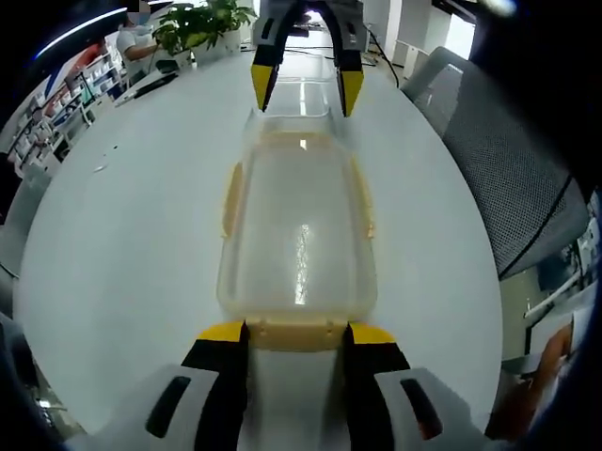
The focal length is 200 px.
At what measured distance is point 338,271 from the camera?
13.2 centimetres

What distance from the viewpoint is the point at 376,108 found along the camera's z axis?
0.842 ft

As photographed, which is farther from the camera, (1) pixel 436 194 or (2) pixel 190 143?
(2) pixel 190 143

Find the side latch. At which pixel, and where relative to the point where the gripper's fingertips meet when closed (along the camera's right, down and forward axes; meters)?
(230,199), offset (-0.056, -0.079, 0.040)

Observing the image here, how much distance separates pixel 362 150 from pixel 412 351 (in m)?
0.203

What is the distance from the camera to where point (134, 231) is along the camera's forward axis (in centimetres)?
15.7

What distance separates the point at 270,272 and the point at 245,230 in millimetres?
38

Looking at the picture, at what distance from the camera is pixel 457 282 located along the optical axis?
13.4cm

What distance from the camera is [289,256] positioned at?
0.449ft

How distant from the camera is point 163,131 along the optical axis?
9.47 inches

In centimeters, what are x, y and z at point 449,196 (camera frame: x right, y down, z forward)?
(17.3, -4.1, 17.7)

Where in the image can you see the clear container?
(299,235)

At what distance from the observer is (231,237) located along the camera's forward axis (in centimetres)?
14.7

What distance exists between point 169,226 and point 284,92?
0.275 metres

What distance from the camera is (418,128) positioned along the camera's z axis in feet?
0.783

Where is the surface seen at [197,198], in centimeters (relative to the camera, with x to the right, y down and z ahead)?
(-9.7, -3.2, 17.2)

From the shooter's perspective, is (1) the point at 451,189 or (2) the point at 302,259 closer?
(2) the point at 302,259

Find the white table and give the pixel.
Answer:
(122,244)

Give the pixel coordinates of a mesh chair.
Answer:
(513, 178)

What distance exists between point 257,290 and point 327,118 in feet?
0.743

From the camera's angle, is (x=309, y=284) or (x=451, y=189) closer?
(x=309, y=284)
